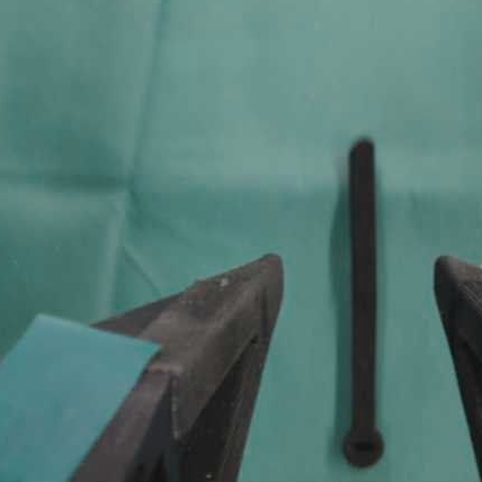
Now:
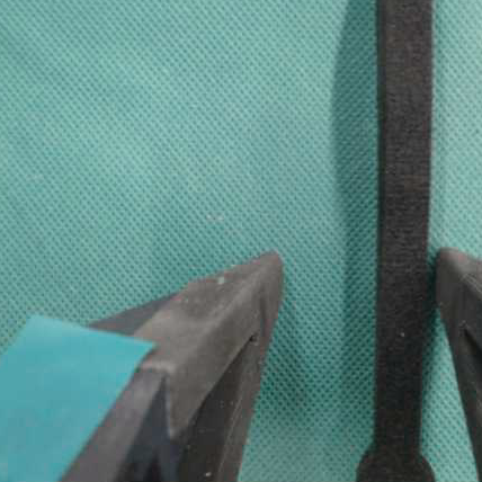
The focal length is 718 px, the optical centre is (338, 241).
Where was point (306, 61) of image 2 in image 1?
[313, 247]
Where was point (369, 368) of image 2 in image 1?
[347, 397]
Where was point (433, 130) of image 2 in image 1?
[375, 278]
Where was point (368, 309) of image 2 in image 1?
[345, 366]
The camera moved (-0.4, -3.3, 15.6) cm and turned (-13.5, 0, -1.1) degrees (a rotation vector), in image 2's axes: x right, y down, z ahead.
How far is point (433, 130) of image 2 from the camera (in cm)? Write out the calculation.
In image 1: (375, 278)
Lens distortion: small
Corrected for the turn = (375, 278) rotated by (13.5, 0, 1.1) degrees = (377, 108)
Parallax in x = 377 - 433 = -56 px
Pixels from centre = 377 - 338 = 39 px
Depth = (focal length * move right - pixels from centre * move ahead) / parallax = (718 * (-0.4) - 39 * 15.6) / (-56) = (-287.2 - 608.4) / (-56) = -895.6 / (-56) = 16.0 cm
